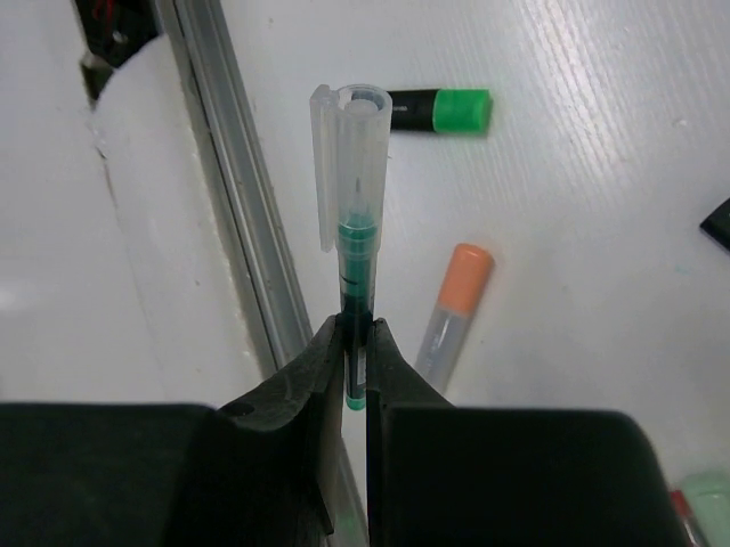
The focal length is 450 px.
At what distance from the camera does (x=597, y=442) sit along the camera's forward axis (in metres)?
0.033

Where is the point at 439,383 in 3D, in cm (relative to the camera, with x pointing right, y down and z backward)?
(4.4, 7.8, -30.8)

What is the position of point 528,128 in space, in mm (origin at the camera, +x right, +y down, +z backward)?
(94, -88, -274)

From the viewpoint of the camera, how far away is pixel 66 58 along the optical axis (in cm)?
50.6

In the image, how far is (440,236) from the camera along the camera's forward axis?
1.007ft

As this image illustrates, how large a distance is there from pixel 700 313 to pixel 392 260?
0.187 metres

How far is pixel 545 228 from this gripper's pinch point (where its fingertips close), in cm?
17.2

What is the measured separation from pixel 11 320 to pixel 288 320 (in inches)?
19.57

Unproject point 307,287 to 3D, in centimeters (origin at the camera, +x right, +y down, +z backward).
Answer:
(-5.5, 1.4, -36.6)

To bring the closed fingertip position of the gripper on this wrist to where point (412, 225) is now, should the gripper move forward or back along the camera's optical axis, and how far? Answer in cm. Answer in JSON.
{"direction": "forward", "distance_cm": 16.7}

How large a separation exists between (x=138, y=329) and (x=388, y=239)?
12.44 inches

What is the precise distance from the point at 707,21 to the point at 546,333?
18.6 cm

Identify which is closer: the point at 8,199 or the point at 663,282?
the point at 663,282

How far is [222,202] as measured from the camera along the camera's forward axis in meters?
0.406

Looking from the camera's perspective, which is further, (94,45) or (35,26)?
(35,26)

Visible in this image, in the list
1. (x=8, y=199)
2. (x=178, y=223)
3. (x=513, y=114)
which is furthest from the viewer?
(x=8, y=199)

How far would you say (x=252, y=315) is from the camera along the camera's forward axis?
39.7 cm

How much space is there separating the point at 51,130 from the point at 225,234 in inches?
12.45

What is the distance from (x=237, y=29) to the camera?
0.383m

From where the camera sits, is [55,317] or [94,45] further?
[55,317]

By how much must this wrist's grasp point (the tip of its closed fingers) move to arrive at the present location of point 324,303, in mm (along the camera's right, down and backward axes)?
(-35, 8, -210)

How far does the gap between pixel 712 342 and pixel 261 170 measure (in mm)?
336

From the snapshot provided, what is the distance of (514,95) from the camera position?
0.277 metres

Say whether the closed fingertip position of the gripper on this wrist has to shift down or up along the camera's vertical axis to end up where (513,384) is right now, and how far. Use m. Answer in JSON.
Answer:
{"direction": "down", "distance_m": 0.055}

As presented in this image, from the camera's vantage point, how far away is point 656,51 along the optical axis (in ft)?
0.786

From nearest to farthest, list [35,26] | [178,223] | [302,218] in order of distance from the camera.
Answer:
[302,218], [178,223], [35,26]

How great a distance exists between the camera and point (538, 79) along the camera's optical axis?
0.883 ft
